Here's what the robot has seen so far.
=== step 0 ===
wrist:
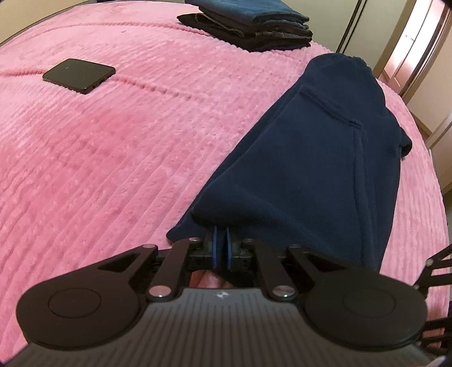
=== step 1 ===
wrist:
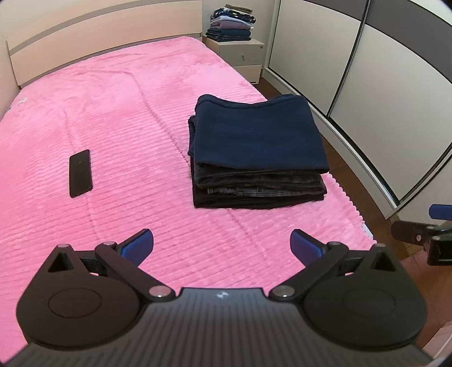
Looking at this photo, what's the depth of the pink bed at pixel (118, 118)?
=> 667 mm.
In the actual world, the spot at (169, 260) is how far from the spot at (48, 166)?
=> 528 mm.
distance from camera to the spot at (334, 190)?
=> 551 mm.
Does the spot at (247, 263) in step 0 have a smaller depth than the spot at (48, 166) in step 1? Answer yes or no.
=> Yes.
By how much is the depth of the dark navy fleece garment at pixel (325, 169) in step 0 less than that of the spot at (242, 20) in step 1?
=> 1019 mm.
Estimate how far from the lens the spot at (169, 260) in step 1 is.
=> 421 mm.
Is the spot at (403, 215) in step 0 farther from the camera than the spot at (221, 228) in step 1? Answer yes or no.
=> No.
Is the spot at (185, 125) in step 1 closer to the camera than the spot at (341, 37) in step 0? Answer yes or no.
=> Yes.
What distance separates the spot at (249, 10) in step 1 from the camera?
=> 1271 mm.
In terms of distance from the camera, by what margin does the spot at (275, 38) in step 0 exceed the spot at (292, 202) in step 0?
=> 270 mm.
